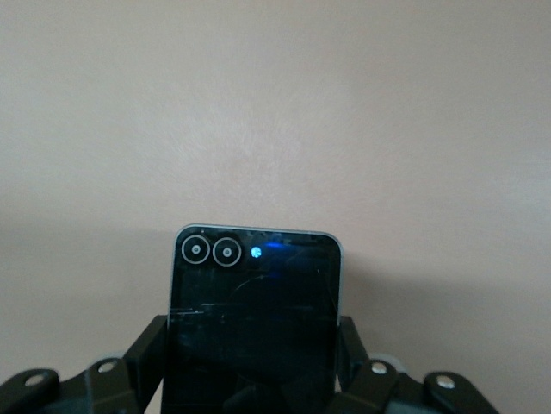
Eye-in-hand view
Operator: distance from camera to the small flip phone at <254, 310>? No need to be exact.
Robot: 149 millimeters
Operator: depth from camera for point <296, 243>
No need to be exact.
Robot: 149 millimeters
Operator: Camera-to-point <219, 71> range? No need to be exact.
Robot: 221 millimeters
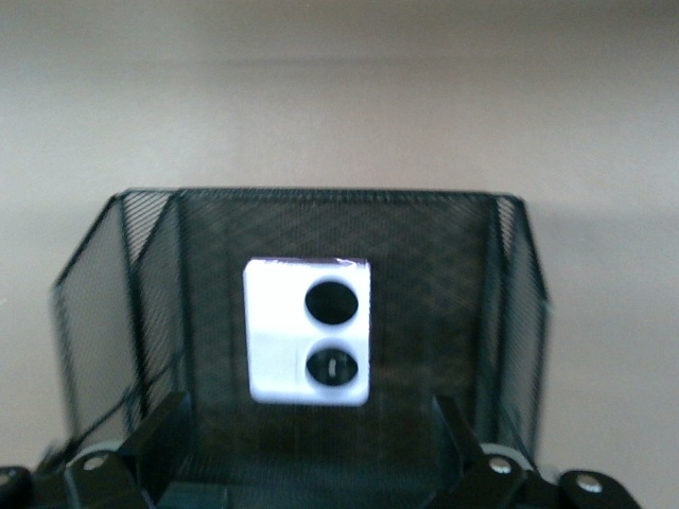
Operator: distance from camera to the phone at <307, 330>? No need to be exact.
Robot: 305 millimeters
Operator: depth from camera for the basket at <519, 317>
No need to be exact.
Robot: 239 millimeters
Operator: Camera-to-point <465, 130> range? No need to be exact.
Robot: 295 millimeters
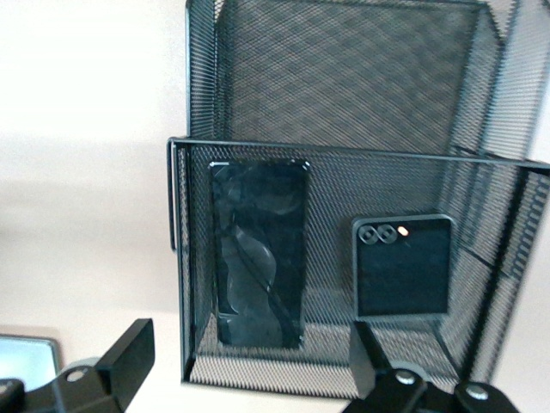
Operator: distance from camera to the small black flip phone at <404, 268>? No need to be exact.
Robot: 246 millimeters
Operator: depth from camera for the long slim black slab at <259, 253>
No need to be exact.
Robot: 303 millimeters
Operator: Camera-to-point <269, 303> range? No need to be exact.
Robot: 315 millimeters
